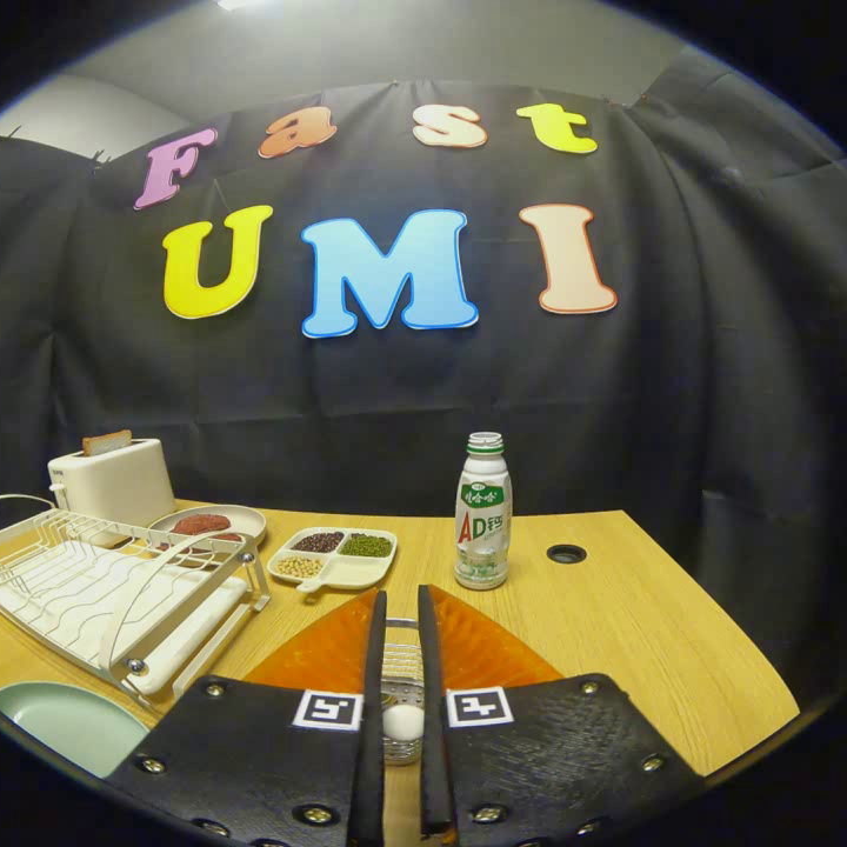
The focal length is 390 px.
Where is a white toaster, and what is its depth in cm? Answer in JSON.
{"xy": [105, 478], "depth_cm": 46.3}
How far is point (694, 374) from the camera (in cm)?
61.2
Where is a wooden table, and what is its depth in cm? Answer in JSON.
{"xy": [655, 635], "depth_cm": 26.0}
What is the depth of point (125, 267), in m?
0.71
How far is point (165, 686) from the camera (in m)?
0.20
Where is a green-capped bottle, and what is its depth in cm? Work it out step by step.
Pixel: (482, 512)
Opposite edges: (455, 510), (512, 511)
Size in the image = sqrt((512 - 455)^2 + (511 - 510)^2) = 57 px
Real size ≈ 6.0 cm
Distance from the camera = focal length * real size / size in the image = 390 * 6.0 / 57 = 41.1 cm
